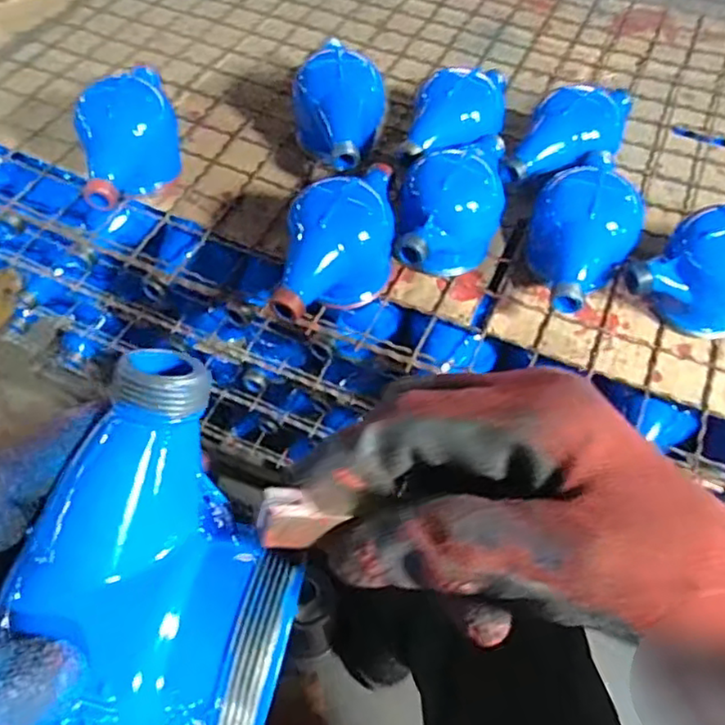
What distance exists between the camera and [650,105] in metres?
0.720

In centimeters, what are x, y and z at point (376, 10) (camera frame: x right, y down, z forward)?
(1.7, -43.9, 80.7)

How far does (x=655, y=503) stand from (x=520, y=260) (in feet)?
1.357

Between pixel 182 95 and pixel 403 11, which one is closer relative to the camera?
pixel 182 95

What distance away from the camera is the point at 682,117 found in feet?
2.322

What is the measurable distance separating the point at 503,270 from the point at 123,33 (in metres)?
0.523

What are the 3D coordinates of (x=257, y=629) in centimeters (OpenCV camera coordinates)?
(-2.9, 7.3, 17.7)

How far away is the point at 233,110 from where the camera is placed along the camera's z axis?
67.6 cm

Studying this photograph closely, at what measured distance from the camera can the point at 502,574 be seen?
16.8 centimetres

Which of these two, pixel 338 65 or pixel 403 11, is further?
pixel 403 11

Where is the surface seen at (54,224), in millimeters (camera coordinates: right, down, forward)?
(-272, -122, 572)

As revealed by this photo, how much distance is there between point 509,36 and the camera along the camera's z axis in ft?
2.596

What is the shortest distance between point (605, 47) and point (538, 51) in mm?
86

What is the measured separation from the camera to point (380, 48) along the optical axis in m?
0.756

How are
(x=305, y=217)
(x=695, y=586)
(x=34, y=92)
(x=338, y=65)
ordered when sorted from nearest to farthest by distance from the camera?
(x=695, y=586), (x=305, y=217), (x=338, y=65), (x=34, y=92)

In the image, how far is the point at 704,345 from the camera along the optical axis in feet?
1.703

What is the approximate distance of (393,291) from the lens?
54.7cm

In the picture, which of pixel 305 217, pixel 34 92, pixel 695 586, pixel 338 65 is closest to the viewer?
pixel 695 586

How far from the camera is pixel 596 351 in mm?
516

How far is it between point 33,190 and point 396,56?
42.3cm

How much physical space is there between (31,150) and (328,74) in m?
0.296

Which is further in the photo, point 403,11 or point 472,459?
point 403,11

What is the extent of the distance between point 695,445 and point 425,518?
14.56 inches
